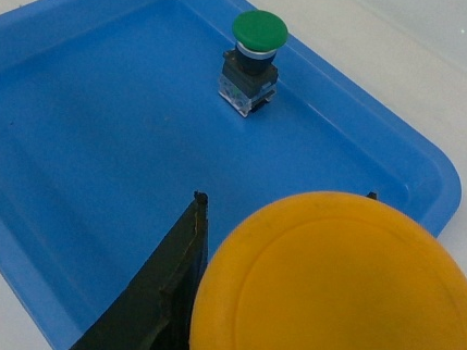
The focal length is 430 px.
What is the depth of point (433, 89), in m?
0.404
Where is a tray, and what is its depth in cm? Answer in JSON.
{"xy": [71, 121], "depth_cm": 31.4}
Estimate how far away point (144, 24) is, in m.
0.388
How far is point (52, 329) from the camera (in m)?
0.206
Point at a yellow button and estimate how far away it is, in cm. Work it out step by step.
Pixel: (327, 280)
Edge pixels: (203, 280), (466, 280)
Apparent size = 466 − 203 = 263 px
True size ≈ 3.9 cm
Distance from the camera = focal length × true size ÷ apparent size = 430 × 3.9 ÷ 263 = 6.4 cm
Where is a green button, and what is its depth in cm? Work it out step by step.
Pixel: (259, 30)
Edge pixels: (235, 19), (284, 43)
Apparent size = √((284 − 235)² + (43 − 19)²) = 55 px
True size ≈ 3.8 cm
Distance from the camera = focal length × true size ÷ apparent size = 430 × 3.8 ÷ 55 = 29.7 cm
